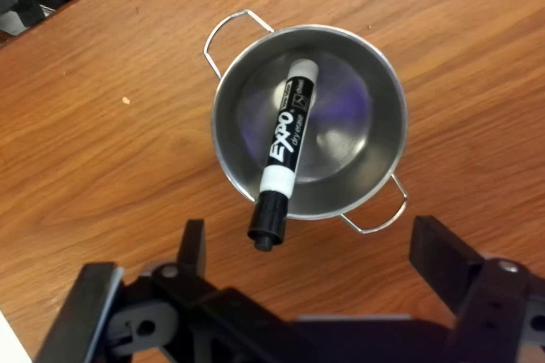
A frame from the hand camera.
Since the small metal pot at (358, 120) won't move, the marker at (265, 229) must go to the right in the image to meet it.
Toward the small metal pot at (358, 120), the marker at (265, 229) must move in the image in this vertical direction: up.
